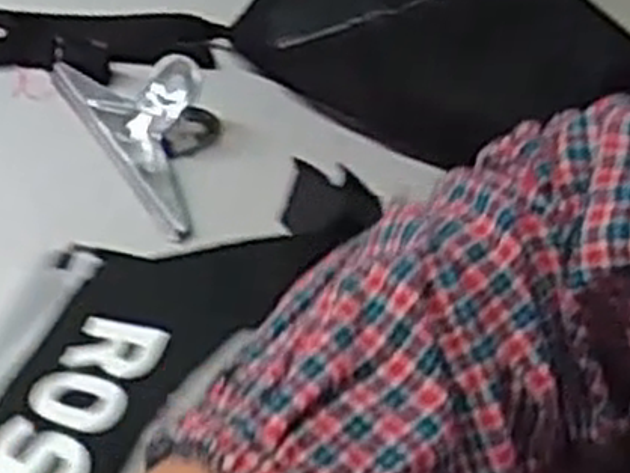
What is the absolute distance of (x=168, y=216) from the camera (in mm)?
622

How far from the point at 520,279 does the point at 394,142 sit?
1.162 feet

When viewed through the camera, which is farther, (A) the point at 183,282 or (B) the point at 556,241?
(A) the point at 183,282

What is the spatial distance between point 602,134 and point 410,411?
113 mm

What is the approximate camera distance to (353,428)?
32.0cm

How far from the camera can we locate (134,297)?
539 millimetres

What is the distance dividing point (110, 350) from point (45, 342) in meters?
0.034

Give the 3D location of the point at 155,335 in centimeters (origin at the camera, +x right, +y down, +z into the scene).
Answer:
(-7.3, 4.5, 52.0)

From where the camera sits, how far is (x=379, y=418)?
32.5 cm

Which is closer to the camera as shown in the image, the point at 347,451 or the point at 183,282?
the point at 347,451

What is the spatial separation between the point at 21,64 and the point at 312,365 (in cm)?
43.0

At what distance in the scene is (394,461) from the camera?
316 mm

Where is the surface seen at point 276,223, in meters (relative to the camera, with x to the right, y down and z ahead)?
(-0.022, -0.007, 0.629)

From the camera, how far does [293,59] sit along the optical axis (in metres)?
0.696

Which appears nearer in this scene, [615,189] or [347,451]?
[347,451]

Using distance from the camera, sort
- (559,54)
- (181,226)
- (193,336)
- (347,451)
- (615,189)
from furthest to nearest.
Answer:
1. (559,54)
2. (181,226)
3. (193,336)
4. (615,189)
5. (347,451)

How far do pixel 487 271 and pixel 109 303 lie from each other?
23.2 cm

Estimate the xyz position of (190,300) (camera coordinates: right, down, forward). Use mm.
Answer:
(-58, 30, 523)

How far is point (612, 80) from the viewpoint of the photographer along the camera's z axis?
709 mm

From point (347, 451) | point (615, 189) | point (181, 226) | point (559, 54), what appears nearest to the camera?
point (347, 451)

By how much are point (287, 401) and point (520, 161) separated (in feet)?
0.438

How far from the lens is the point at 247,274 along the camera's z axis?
1.683 ft

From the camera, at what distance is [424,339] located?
0.338 metres
